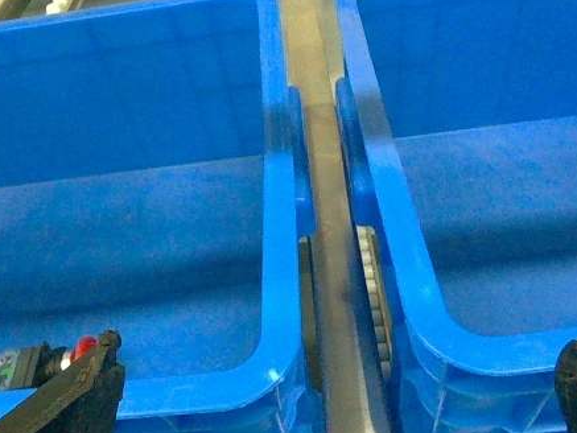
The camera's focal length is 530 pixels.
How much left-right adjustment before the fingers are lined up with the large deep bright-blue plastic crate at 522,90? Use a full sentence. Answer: Relative to the jaws, the side-to-side position of the large deep bright-blue plastic crate at 522,90 is 18.9 cm right.
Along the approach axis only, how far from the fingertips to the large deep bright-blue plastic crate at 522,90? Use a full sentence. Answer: Counting only the direction the gripper points, the large deep bright-blue plastic crate at 522,90 is ahead of the jaw tips by 39.8 cm.
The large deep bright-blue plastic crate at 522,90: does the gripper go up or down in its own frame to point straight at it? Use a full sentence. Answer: For pointing at the large deep bright-blue plastic crate at 522,90, the required vertical shift in the tool frame is down.
